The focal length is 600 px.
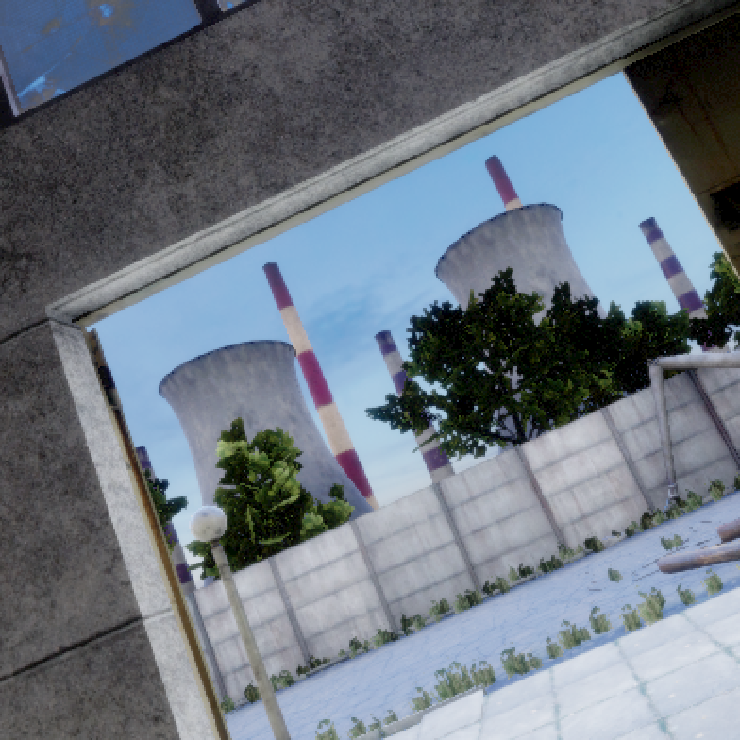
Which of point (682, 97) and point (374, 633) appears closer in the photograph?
point (682, 97)

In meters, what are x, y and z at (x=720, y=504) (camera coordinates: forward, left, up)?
(14.71, -9.30, -3.59)

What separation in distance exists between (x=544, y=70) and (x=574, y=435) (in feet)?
55.7

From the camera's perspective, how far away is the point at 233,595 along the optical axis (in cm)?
546

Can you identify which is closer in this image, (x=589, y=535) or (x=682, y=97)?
(x=682, y=97)

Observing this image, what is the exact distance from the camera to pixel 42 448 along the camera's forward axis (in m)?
2.72

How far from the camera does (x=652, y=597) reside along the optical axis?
26.2 ft

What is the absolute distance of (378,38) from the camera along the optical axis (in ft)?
8.84

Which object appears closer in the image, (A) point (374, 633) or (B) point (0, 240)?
(B) point (0, 240)

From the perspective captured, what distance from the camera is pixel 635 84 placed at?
102 inches

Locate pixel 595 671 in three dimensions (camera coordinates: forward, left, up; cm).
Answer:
(724, -291, -387)

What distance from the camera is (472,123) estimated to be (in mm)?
2674

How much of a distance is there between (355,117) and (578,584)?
13.0 m

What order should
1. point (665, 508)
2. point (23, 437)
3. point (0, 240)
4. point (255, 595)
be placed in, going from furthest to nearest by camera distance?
1. point (255, 595)
2. point (665, 508)
3. point (0, 240)
4. point (23, 437)

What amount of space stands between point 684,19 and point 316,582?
62.2ft

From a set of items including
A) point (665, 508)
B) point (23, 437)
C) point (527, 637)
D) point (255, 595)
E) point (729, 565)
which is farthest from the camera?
point (255, 595)

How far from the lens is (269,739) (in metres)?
12.2

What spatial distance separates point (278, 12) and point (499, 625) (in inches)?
494

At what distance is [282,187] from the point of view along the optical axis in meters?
2.67

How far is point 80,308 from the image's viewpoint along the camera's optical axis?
2965 millimetres

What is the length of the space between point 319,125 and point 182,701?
2.41 m

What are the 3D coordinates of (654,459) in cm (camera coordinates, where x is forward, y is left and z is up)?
(1728, -871, -275)

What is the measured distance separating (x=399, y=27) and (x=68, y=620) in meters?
2.80
